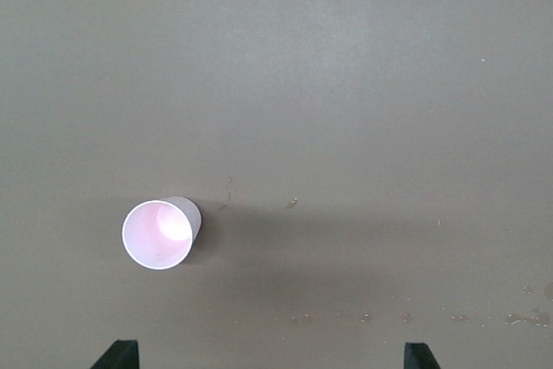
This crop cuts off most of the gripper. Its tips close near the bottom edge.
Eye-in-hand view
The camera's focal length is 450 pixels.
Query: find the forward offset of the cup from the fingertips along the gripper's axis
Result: 0.392 m
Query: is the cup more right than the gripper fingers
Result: No
